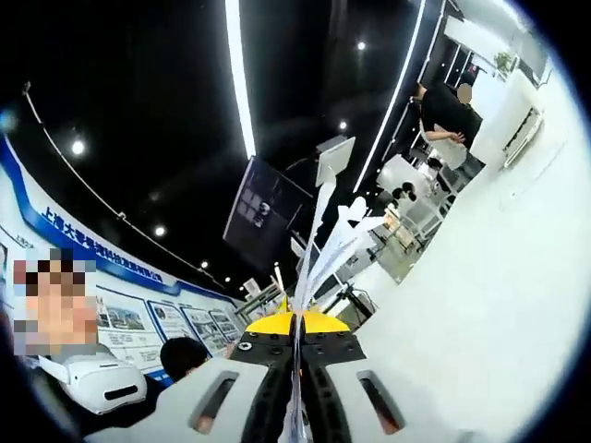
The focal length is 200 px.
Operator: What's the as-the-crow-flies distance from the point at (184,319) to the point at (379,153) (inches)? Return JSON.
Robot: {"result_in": 236.7}
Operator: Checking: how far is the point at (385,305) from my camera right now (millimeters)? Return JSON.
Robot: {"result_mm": 580}
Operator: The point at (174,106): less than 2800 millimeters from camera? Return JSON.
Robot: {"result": true}
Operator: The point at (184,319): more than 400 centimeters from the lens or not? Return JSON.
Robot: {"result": false}
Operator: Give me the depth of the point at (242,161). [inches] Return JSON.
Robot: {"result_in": 102.0}
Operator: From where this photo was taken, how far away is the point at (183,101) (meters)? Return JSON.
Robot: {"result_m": 1.450}
